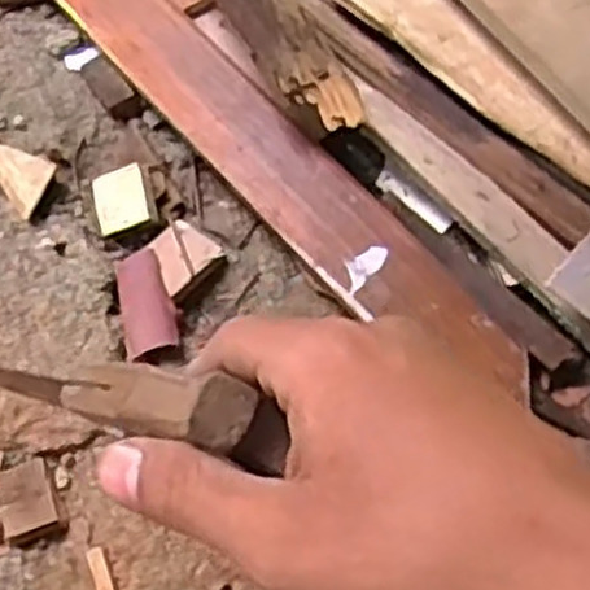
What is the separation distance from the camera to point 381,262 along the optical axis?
2.801 ft

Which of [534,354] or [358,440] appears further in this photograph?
[534,354]

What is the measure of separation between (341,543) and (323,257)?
631 millimetres

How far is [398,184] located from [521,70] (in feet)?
0.48

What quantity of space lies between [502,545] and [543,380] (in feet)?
2.12

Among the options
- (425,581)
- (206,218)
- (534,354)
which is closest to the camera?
(425,581)

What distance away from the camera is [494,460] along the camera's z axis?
0.779 feet

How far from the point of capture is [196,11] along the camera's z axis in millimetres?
966

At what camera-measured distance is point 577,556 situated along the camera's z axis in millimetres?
227

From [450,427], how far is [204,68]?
0.74 meters

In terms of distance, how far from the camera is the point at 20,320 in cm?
85.0

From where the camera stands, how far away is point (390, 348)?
0.845 ft

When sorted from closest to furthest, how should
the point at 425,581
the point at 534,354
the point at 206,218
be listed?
the point at 425,581, the point at 534,354, the point at 206,218

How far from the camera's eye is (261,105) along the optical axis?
91.1 cm

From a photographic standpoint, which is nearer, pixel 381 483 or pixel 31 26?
pixel 381 483

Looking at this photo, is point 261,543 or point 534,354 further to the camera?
point 534,354

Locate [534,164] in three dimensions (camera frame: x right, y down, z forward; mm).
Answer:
(205, -112, 877)

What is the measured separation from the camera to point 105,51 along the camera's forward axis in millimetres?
945

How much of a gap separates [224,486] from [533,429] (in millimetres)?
77

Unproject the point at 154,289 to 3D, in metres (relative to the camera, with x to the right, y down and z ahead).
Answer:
(-0.119, -0.004, 0.858)

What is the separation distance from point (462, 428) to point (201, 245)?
26.26 inches

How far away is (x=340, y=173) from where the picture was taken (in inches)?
35.03

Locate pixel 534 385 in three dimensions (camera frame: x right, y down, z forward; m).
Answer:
(0.195, 0.074, 0.838)
